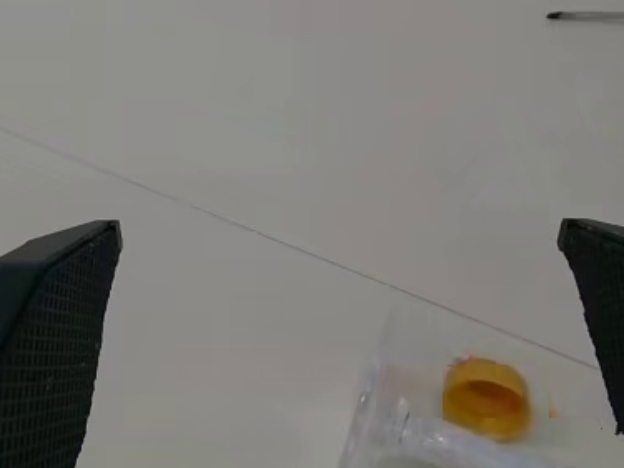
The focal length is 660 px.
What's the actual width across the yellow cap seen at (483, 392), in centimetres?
3.4 cm.
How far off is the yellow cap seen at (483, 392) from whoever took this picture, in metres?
0.244 m.
